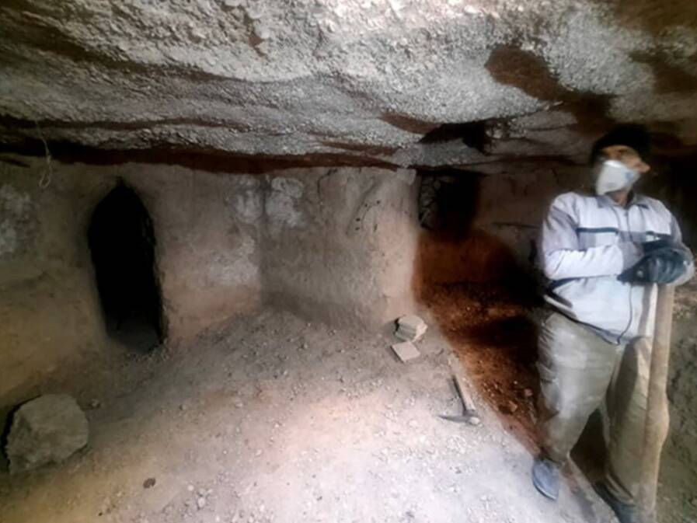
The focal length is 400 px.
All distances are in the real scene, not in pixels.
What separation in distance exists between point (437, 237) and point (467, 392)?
2.44 metres

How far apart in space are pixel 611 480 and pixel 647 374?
0.54m

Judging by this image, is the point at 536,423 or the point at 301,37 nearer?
the point at 301,37

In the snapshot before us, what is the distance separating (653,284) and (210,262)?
2.81m

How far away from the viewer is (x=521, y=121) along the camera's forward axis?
205 centimetres

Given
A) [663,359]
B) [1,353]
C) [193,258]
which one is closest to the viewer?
[663,359]

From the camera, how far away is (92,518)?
1.80 m

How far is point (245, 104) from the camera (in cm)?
161

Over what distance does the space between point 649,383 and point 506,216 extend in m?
3.12

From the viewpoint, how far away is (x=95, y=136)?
192 cm

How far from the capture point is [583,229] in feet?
5.52

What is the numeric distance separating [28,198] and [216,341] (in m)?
1.52

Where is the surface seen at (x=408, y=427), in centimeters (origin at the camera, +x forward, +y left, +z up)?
(229, -34, -94)

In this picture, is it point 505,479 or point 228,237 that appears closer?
point 505,479

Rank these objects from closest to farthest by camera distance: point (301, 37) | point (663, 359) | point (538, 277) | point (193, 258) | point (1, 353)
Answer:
point (301, 37)
point (663, 359)
point (1, 353)
point (193, 258)
point (538, 277)

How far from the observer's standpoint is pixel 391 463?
2.05 metres

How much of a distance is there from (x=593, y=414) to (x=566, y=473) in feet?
1.56

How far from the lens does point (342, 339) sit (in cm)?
304

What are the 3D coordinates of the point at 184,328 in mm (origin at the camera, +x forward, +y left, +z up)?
(3142, 1274, -519)

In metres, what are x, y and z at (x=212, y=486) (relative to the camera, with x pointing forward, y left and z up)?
(1.94, 0.65, -1.08)

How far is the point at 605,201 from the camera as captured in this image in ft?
5.58

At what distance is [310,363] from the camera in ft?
9.35

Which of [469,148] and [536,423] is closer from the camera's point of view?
[536,423]
